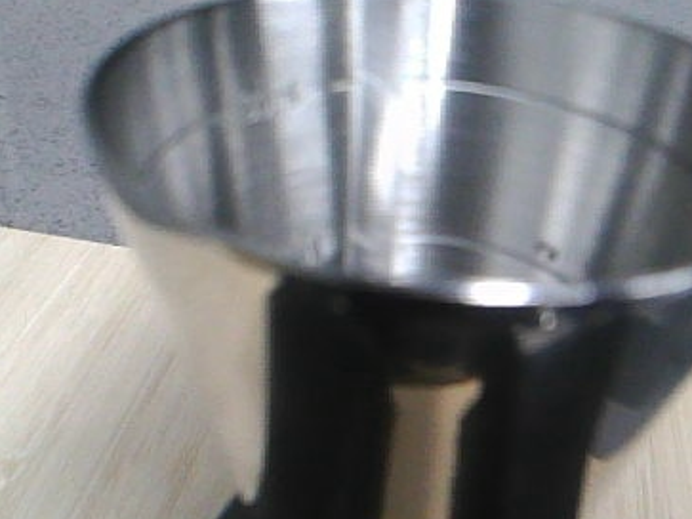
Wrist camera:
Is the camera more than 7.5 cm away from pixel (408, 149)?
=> Yes
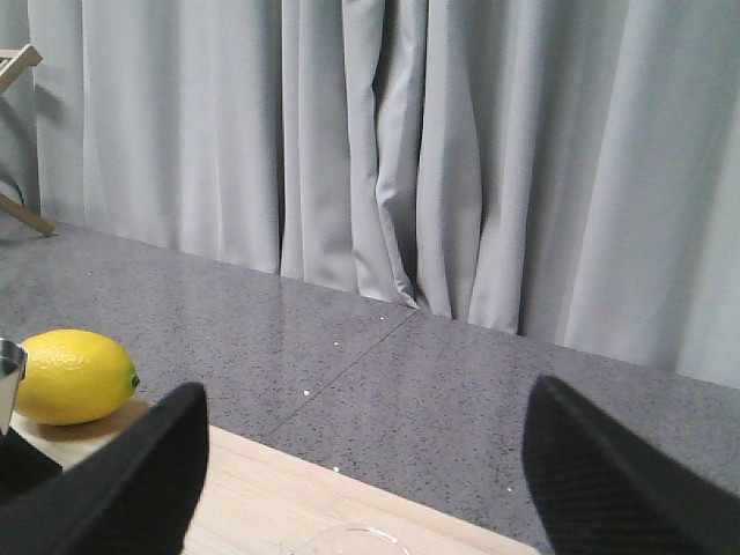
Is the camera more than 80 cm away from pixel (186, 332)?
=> No
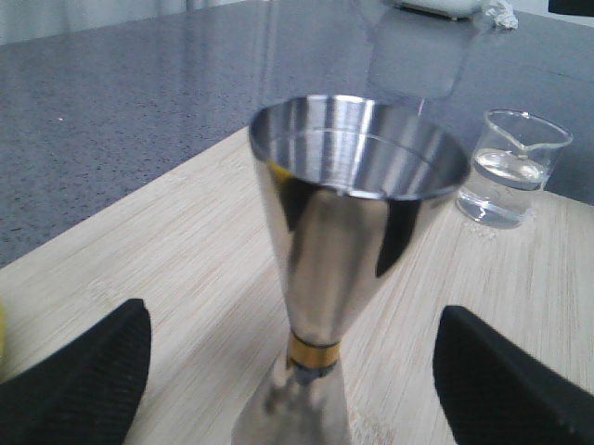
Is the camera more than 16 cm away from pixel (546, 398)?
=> No
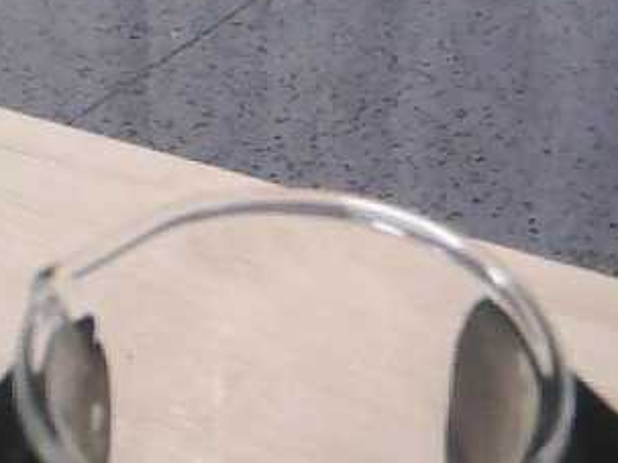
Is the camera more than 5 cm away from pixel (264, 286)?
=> Yes
